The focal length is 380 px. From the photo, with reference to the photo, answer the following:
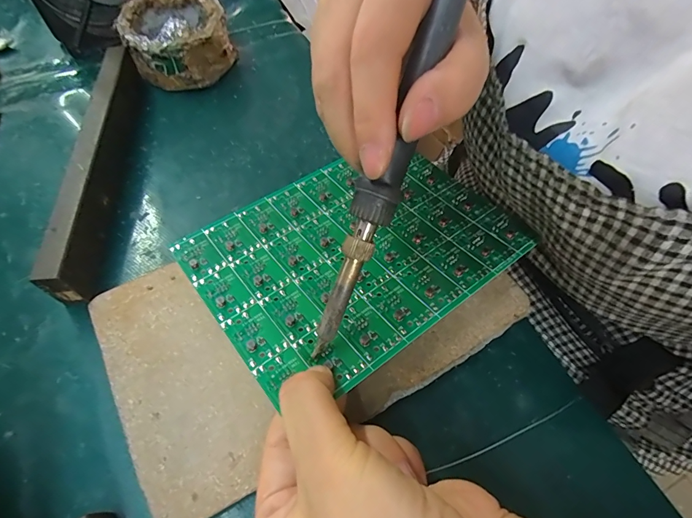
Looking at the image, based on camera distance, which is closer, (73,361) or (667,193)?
(667,193)

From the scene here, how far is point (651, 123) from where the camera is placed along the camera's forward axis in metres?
0.138

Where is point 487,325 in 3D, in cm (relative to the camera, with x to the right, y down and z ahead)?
(7.7, 3.6, 20.5)

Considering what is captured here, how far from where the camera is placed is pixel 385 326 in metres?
0.178

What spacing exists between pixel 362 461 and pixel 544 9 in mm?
210

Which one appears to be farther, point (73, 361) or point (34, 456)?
point (73, 361)

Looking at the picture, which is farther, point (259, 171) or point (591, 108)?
point (259, 171)

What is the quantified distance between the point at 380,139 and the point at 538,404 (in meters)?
0.156

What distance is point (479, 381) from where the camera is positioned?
0.653 feet

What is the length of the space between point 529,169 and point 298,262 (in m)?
0.119

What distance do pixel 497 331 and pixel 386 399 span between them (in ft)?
0.234

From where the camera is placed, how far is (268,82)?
0.334 m

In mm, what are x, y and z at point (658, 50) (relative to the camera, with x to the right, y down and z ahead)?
(123, -82, 154)

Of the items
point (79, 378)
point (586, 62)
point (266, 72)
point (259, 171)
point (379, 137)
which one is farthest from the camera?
point (266, 72)

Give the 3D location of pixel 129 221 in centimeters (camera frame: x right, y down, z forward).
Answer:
(-14.4, -2.4, 25.2)

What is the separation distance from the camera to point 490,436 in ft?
0.604

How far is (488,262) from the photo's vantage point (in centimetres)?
20.2

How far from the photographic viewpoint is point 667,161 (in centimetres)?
13.7

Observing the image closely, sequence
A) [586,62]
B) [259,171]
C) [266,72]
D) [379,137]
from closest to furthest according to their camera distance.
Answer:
[379,137], [586,62], [259,171], [266,72]

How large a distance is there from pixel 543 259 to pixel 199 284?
19.1 centimetres

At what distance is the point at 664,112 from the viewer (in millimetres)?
136

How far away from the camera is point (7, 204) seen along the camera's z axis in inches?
10.08

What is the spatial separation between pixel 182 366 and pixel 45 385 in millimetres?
73
